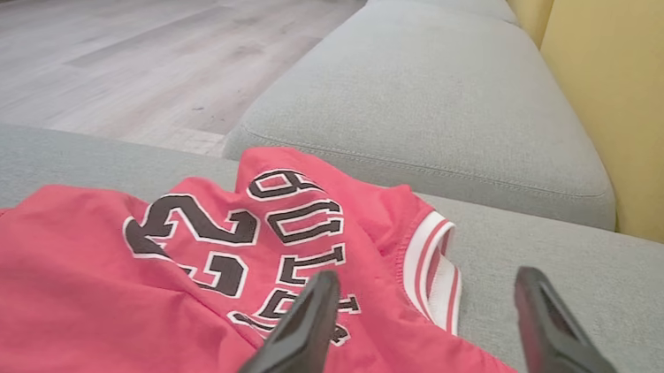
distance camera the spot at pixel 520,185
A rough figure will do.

It's about 21 inches away.

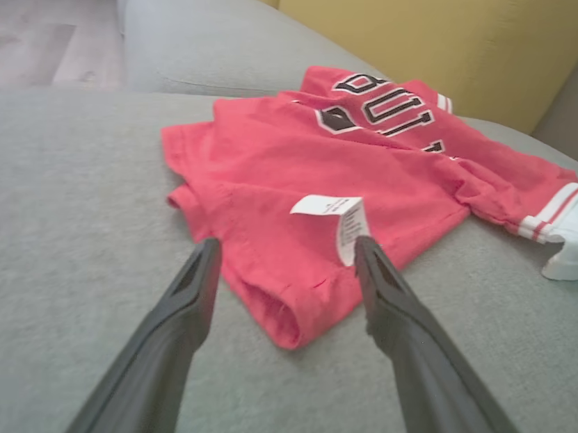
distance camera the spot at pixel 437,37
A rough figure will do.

It's about 28 inches away.

